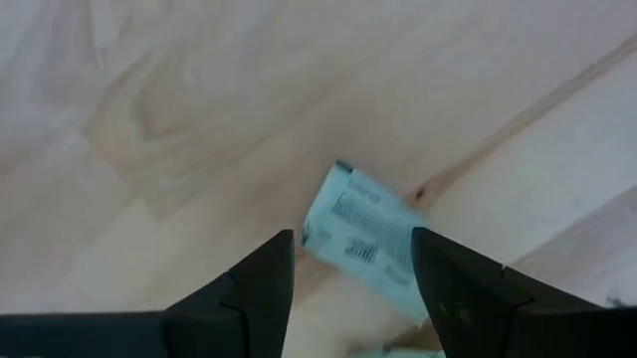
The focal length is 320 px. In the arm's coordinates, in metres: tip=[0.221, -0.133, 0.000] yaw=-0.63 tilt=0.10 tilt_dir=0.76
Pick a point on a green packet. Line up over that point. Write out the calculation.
Green packet: at (361, 222)
Spot straight below the gripper: (349, 232)
Offset right in the picture ≈ 0.005 m
Offset up in the picture ≈ 0.004 m
Picture right, in the arm's axes = (cos(yaw), sin(yaw)) = (cos(-0.63), sin(-0.63)) = (0.808, -0.589)
Picture up, in the arm's axes = (-sin(yaw), cos(yaw)) = (0.589, 0.808)
Move = offset right × picture right + offset up × picture up = 0.005 × (0.808, -0.589) + 0.004 × (0.589, 0.808) = (0.006, 0.000) m
New position = tip + move = (0.221, -0.133) + (0.006, 0.000) = (0.227, -0.133) m
Distance to move = √(0.006² + 0.000²) = 0.006 m
Lined up before the move (within 0.02 m)? 0.006 < 0.02, so yes
